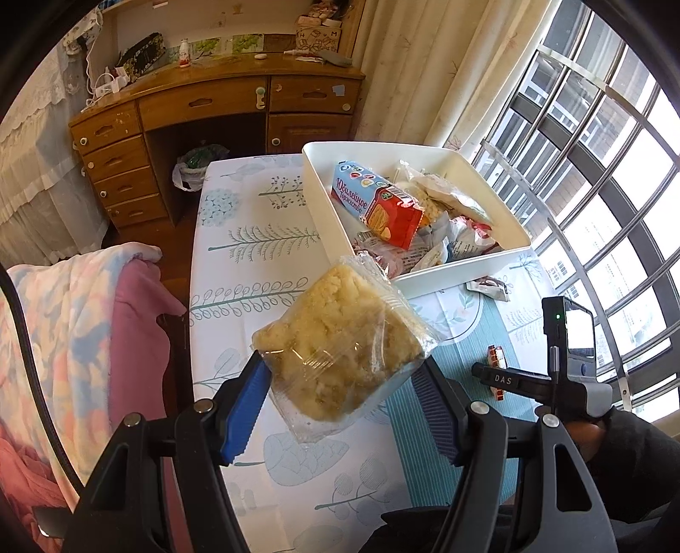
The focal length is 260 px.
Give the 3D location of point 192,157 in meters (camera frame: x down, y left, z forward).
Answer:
(-0.653, 0.729, 1.041)

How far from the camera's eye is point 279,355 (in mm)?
113

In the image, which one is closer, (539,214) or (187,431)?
(187,431)

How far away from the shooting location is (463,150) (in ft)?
1.719

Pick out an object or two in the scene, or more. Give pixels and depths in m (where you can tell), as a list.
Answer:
- bench (238, 263): 0.320 m
- clear-wrapped crumbly cake (340, 340)
- white bin (463, 272)

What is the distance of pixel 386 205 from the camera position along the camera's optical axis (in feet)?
0.989

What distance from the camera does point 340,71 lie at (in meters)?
0.713

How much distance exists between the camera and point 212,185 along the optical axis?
385 millimetres

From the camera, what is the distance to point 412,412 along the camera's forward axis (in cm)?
26.4

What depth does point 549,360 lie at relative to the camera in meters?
0.170

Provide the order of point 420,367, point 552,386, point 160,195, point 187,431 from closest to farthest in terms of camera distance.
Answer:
point 187,431
point 420,367
point 552,386
point 160,195

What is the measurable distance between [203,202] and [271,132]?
26.32 inches

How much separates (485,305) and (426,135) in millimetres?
424

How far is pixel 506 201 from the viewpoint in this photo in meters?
0.602

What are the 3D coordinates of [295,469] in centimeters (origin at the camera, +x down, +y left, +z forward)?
(18.1, 4.3, 21.4)

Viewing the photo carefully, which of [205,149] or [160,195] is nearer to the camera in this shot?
[160,195]

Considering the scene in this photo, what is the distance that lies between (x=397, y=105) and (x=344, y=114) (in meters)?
0.350

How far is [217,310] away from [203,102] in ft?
2.722
